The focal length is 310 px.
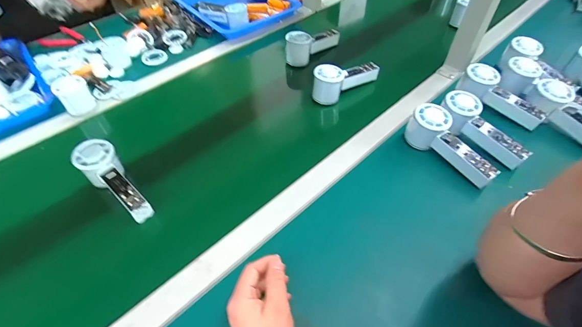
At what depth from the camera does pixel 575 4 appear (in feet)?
3.061

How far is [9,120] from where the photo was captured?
586 mm

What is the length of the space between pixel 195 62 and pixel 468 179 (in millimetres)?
611

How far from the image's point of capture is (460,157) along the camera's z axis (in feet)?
1.623

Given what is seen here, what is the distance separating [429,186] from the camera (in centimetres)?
50.9

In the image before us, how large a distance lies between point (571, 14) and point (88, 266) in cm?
139.4

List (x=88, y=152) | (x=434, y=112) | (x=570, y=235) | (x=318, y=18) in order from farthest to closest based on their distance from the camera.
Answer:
1. (x=318, y=18)
2. (x=434, y=112)
3. (x=88, y=152)
4. (x=570, y=235)

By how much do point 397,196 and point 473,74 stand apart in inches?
11.62

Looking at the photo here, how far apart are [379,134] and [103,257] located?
1.987 ft

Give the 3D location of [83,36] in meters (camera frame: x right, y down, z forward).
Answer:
(-0.529, -0.326, 0.781)

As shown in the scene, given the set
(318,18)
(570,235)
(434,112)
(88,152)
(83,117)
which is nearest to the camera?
(570,235)

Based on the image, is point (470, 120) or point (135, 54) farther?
point (135, 54)

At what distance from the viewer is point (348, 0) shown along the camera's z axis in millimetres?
1087

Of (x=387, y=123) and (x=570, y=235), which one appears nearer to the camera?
(x=570, y=235)

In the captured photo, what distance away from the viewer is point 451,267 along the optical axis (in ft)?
1.343

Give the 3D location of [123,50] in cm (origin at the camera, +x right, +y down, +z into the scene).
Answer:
(-39.6, -26.7, 72.4)

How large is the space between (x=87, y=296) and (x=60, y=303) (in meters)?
0.043

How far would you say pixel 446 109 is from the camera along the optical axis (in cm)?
52.8

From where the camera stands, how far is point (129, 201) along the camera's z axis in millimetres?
439

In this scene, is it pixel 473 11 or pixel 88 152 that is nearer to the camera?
pixel 88 152

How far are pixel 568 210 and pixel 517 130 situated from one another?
1.474ft

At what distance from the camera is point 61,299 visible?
1.883 ft

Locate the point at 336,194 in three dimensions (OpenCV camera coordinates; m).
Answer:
(0.071, 0.048, 0.489)
